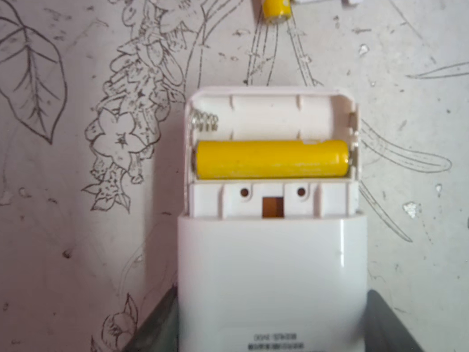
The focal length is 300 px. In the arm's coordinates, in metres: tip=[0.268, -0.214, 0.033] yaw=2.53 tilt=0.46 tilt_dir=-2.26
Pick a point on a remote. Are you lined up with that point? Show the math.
Remote: pixel (268, 255)
Where the gripper would land: (269, 310)
Offset right in the image ≈ -0.001 m
Offset up in the image ≈ 0.022 m
Image right, in the arm's axes = (cos(yaw), sin(yaw)) = (cos(2.53), sin(2.53)) = (-0.819, 0.574)
Image up, in the arm's axes = (-sin(yaw), cos(yaw)) = (-0.574, -0.819)
Move = offset right * image right + offset up * image up = -0.001 * (-0.819, 0.574) + 0.022 * (-0.574, -0.819) = (-0.012, -0.019) m
Target = tip + move = (0.268, -0.214) + (-0.012, -0.019) = (0.256, -0.233) m
Length of the move = sqrt((-0.012)^2 + (-0.019)^2) = 0.022 m
Lined up (within 0.02 m)? 0.022 >= 0.02, so no
